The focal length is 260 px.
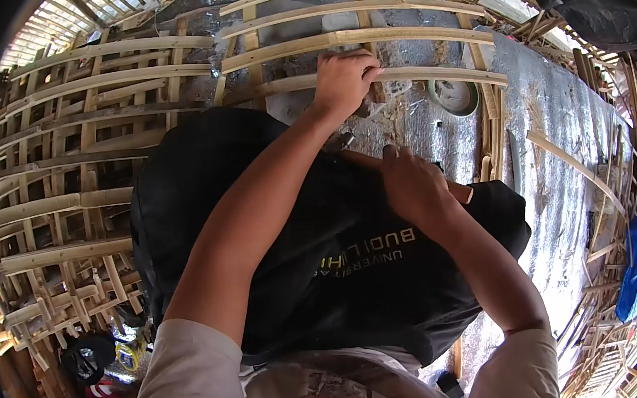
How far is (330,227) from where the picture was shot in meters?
0.371

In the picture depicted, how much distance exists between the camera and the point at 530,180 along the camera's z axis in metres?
0.533

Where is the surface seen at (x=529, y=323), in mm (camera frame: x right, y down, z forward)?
(268, 158, 215)

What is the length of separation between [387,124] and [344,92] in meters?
0.199

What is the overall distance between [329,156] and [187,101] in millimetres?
323

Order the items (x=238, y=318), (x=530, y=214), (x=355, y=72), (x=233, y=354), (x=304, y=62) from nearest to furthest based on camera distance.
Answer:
1. (x=233, y=354)
2. (x=238, y=318)
3. (x=355, y=72)
4. (x=304, y=62)
5. (x=530, y=214)

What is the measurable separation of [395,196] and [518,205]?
0.876 ft

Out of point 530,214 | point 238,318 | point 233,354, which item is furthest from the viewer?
point 530,214

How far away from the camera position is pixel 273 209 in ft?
0.947

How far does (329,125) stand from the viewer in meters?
0.340

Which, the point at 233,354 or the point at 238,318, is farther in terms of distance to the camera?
the point at 238,318

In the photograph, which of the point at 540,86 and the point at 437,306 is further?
the point at 540,86

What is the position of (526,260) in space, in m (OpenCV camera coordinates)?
(0.609, 0.170, 0.554)

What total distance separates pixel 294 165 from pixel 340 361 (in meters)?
0.266

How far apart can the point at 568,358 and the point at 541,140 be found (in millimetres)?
1170

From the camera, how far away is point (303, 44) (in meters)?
0.390

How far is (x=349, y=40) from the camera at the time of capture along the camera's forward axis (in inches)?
15.11

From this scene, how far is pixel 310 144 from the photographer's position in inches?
12.81

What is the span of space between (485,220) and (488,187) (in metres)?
0.065

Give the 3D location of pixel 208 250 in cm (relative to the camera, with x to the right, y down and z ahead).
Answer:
(-11.0, 4.8, 23.1)

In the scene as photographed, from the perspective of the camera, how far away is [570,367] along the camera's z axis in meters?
0.607

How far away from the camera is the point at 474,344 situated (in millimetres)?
540
